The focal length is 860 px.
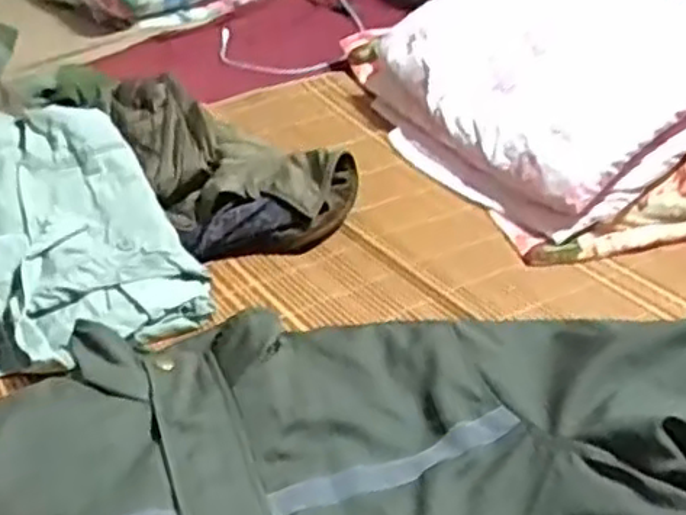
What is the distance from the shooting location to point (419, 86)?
1.143 metres

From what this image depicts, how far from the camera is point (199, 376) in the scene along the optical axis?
68.7cm

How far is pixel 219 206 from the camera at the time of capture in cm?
94.5

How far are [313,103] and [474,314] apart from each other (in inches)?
18.69

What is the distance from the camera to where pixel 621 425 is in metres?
0.577

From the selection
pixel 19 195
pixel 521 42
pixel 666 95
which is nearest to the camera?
pixel 19 195

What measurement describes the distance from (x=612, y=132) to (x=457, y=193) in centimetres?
19.8

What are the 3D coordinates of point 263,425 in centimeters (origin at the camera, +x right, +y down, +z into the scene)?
(-5.9, 12.6, 63.6)

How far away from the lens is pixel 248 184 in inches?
37.90

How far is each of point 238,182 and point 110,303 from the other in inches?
8.40

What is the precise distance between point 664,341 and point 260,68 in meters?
0.975

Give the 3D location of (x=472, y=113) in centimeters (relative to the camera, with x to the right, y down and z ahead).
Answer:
(16.2, -17.9, 108.0)

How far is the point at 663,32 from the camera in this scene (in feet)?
3.573

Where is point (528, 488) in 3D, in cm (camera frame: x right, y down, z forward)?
(12.9, 16.0, 57.9)

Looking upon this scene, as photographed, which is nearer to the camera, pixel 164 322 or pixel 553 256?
pixel 164 322

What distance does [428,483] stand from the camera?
593mm

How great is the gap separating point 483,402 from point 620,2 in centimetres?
74.2

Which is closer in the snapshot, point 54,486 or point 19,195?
point 54,486

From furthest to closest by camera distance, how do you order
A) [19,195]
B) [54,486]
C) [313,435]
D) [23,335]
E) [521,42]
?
[521,42] → [19,195] → [23,335] → [313,435] → [54,486]

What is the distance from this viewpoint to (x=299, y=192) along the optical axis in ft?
3.137

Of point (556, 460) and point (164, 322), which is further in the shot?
point (164, 322)

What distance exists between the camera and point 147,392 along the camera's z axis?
65.7 cm

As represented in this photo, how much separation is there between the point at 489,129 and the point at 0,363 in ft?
2.005
